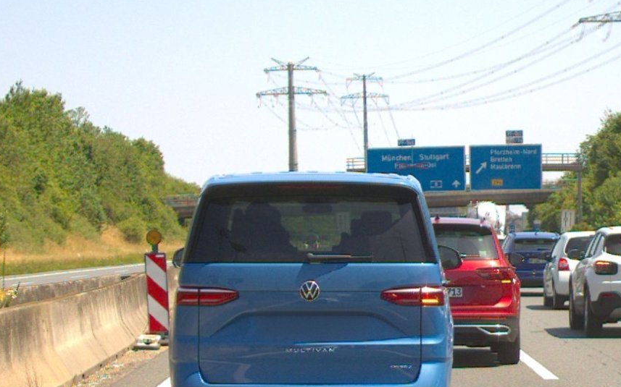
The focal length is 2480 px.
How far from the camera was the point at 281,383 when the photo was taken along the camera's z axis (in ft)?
52.5

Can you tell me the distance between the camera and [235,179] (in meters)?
16.6

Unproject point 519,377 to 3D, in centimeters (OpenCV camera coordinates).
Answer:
(209, 184, 2476)

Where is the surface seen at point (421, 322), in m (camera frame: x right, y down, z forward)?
(0.72, 0.83, 16.00)

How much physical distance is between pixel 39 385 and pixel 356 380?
202 inches

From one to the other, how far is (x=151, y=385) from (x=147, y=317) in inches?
368

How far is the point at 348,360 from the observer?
15965mm

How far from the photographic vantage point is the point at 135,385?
23.4 meters

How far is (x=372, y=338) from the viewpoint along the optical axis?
16004mm

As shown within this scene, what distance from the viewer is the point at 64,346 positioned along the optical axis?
22.9 metres

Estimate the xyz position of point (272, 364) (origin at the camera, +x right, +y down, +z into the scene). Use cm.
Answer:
(-25, 110, 1600)

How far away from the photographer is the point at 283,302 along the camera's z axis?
629 inches

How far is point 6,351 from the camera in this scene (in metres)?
19.2

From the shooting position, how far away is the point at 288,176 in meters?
16.4
